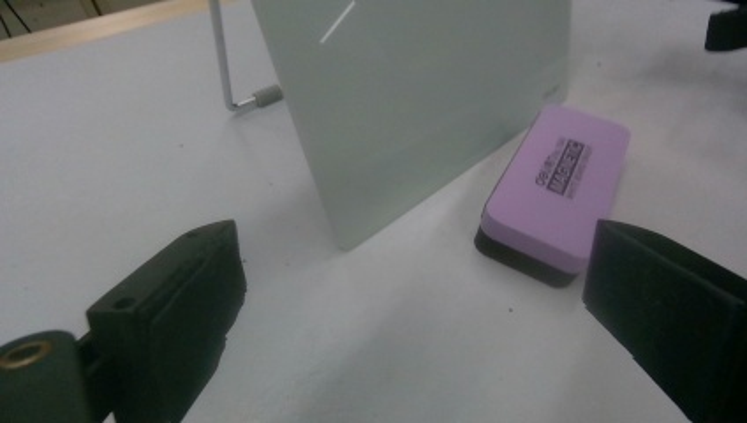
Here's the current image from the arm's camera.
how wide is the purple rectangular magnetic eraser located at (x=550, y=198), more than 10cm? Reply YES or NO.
NO
